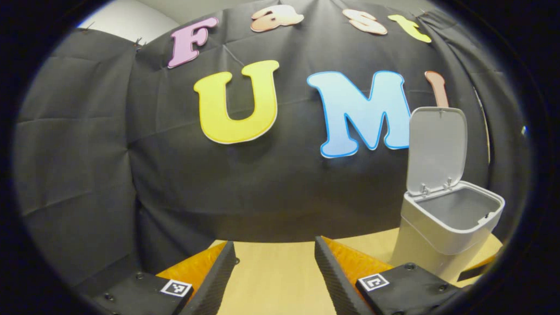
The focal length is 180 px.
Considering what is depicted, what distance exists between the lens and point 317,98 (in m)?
0.551

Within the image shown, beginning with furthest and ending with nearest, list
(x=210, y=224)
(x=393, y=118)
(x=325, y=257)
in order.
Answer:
(x=210, y=224)
(x=393, y=118)
(x=325, y=257)

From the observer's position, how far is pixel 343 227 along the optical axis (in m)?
0.573

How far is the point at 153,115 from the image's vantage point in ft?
2.092

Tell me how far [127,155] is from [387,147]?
1170 millimetres

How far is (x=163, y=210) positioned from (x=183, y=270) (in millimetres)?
793

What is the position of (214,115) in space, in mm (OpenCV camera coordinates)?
(-237, -177, 587)

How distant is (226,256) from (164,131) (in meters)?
0.732

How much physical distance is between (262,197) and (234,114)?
0.349 m

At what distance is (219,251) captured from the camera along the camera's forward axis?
0.377ft

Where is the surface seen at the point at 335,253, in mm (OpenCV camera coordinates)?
(42, 80, 107)

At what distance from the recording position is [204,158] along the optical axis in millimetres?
610

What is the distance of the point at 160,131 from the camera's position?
0.633m

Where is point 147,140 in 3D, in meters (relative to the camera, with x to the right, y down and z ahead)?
(-0.627, -0.102, 0.648)

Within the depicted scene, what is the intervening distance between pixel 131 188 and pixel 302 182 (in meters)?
0.857

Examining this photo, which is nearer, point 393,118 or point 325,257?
point 325,257

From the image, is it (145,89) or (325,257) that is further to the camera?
(145,89)

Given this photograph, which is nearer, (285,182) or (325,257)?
(325,257)

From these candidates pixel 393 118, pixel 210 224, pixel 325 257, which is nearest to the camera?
pixel 325 257

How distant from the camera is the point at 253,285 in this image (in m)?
0.376

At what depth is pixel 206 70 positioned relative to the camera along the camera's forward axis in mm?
591

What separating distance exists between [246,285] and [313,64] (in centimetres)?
85.9

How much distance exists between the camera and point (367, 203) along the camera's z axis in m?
0.552
